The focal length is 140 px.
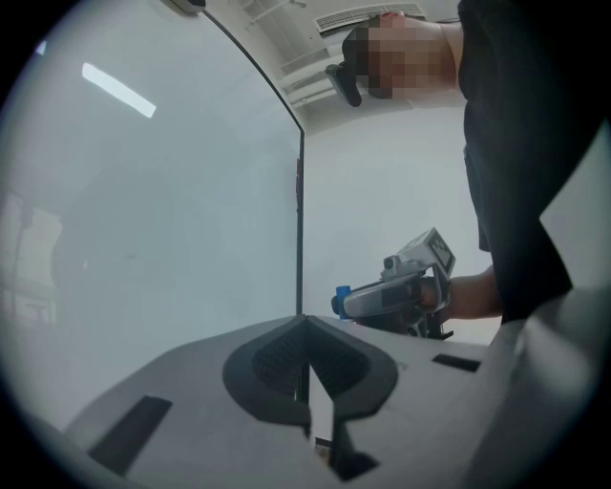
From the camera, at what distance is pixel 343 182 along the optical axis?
3.103 ft

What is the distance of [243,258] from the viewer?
19.0 cm

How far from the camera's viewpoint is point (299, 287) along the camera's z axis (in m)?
0.297

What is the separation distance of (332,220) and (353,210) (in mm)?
146

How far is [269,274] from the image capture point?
233mm

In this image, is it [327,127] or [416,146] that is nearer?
[416,146]

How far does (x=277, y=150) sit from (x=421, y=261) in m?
0.346

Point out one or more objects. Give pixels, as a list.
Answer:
- whiteboard [143,210]
- blue cap [341,302]

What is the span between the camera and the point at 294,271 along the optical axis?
296 millimetres

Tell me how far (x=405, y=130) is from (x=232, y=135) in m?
1.363

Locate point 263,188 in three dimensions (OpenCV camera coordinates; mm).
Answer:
(-74, -97, 238)

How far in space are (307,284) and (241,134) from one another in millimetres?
804

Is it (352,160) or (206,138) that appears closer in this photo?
(206,138)

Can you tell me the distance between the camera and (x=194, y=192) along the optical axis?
0.130 m

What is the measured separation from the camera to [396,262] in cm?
20.4

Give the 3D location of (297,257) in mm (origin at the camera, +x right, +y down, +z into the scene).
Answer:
(-17, 29, 310)

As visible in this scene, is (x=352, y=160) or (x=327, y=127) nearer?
(x=352, y=160)

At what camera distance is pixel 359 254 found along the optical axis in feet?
2.580
